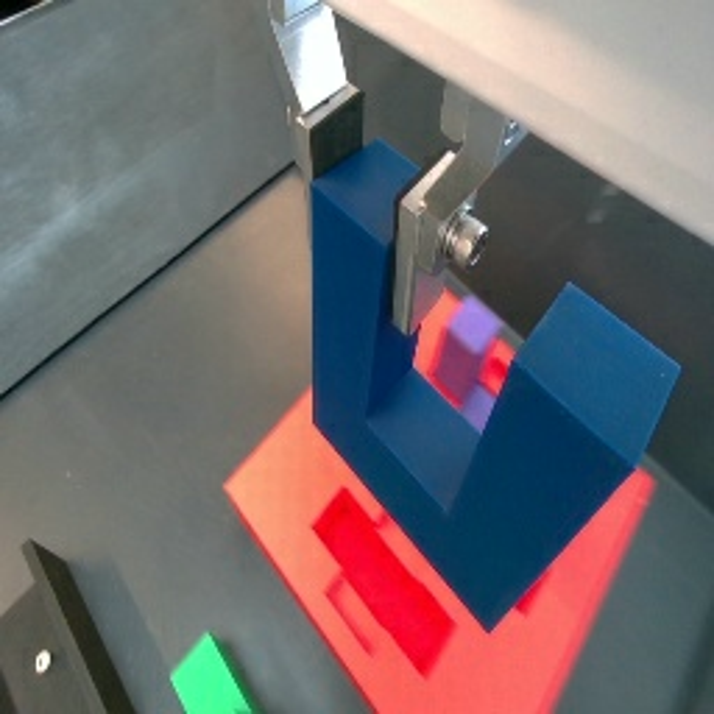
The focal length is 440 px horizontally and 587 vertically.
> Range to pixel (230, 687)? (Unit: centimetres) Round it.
28 centimetres
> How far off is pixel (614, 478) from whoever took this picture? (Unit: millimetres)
97 millimetres
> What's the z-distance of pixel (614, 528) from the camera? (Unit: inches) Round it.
12 inches
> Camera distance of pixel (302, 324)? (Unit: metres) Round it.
0.45 metres
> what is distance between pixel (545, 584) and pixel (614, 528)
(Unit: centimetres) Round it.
6 centimetres
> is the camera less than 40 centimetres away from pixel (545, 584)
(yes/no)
yes
